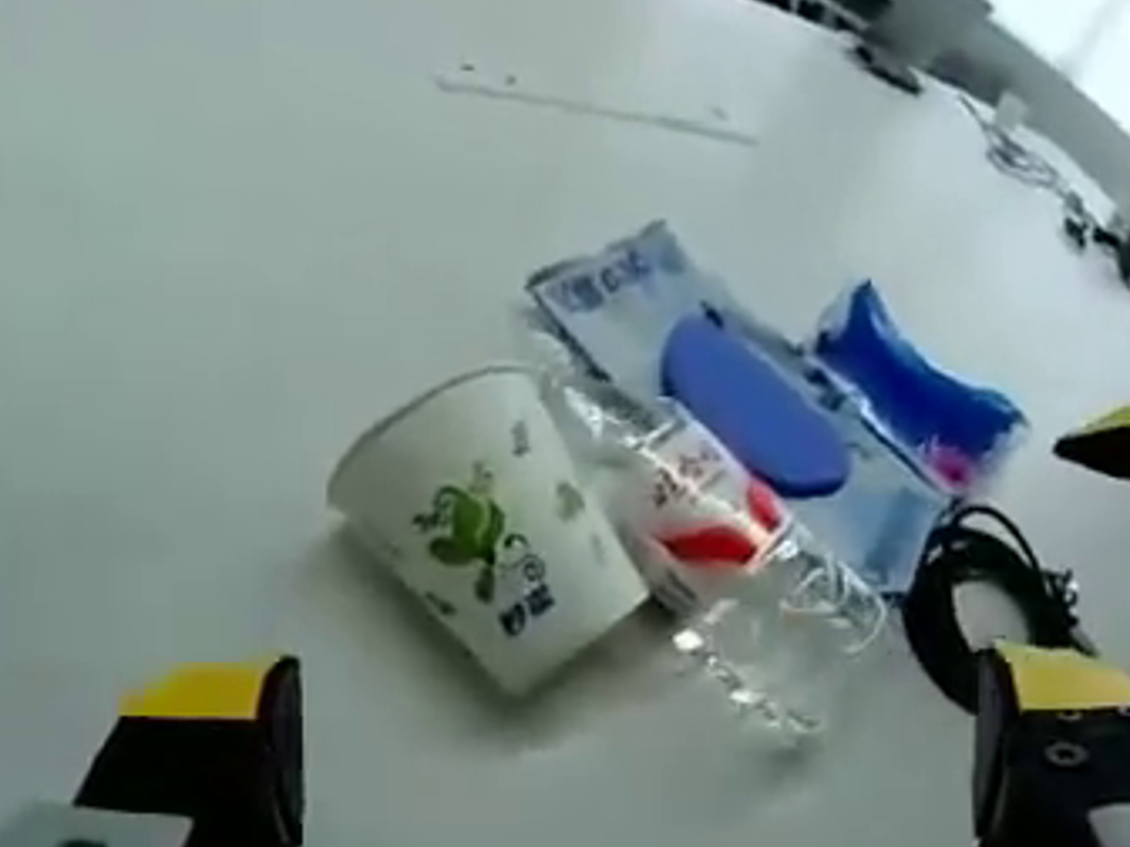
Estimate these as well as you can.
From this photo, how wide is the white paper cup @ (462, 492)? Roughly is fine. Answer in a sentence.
The white paper cup @ (462, 492) is approximately 8 cm in width.

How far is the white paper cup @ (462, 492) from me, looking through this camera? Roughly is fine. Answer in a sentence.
The white paper cup @ (462, 492) lies at roughly 18 cm from the camera.

